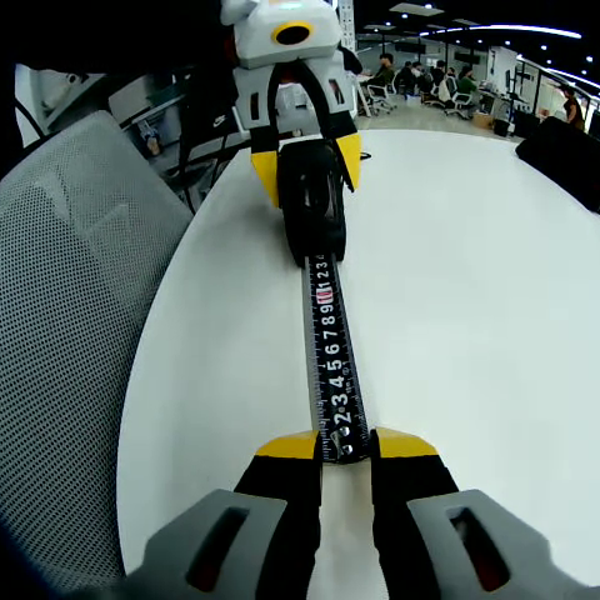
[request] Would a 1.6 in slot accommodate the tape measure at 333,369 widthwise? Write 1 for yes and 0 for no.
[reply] 1
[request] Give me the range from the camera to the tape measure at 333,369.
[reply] 5.4 in
